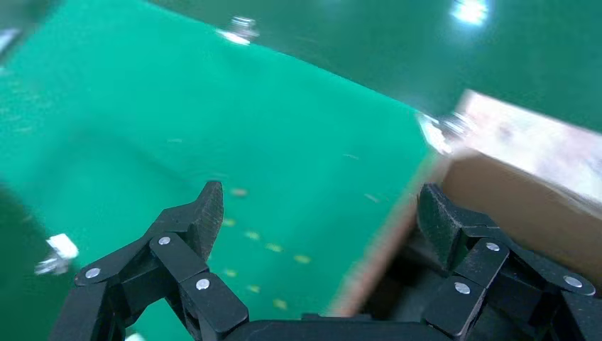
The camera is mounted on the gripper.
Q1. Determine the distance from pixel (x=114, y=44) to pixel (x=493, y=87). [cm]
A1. 83.0

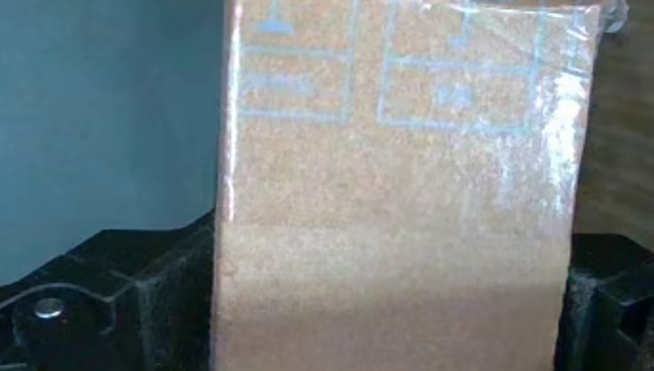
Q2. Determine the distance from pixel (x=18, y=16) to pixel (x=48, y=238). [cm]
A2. 8.6

